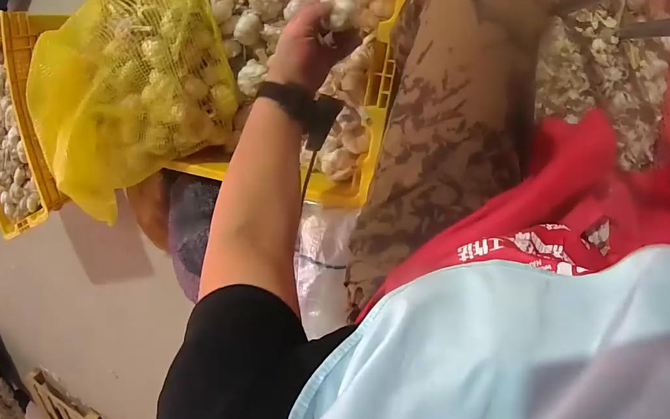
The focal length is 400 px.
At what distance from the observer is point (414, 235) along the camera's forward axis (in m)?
0.381

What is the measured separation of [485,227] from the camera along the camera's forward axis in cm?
36.3

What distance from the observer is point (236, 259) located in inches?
12.32

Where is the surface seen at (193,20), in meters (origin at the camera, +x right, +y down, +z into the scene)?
(-0.201, -0.251, 0.474)

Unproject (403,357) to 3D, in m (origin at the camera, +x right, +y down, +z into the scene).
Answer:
(0.028, 0.065, 0.162)

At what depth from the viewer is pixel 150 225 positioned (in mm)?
754

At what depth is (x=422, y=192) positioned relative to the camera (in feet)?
1.198

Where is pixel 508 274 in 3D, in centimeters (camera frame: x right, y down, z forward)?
(10.0, 3.9, 21.3)

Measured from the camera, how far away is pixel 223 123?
58.3 centimetres

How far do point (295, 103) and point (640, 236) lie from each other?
458mm

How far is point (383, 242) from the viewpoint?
402 mm

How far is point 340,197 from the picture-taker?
58.1 cm

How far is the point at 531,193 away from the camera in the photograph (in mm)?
365
